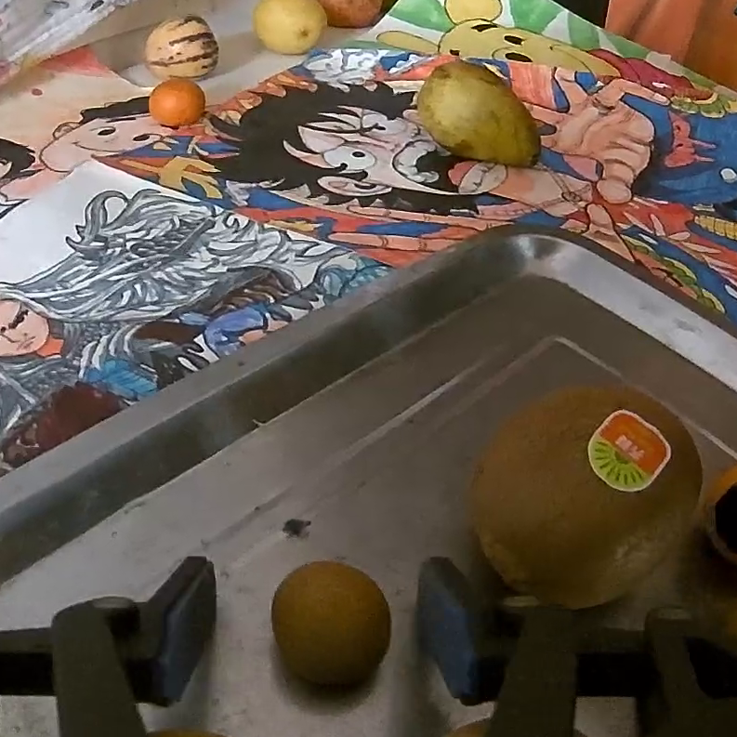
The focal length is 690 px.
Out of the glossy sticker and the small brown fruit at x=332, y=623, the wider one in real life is the small brown fruit.
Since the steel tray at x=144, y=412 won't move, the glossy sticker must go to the left in the image to meet it.
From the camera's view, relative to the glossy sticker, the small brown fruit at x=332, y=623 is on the left.
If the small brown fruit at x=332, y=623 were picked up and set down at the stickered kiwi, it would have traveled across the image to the right.
